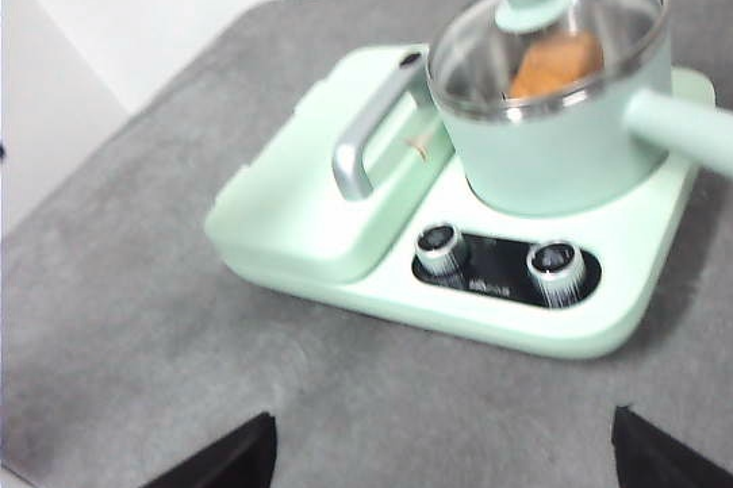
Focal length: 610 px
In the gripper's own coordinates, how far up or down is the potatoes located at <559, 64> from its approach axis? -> up 6.3 cm
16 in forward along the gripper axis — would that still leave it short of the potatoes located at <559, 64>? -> no
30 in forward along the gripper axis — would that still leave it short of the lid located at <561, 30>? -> no
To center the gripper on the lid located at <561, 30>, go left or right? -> right
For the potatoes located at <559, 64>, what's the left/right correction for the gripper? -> right 7.1 cm
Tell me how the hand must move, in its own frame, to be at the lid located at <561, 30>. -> right 7.5 cm, up 8.2 cm, forward 31.7 cm
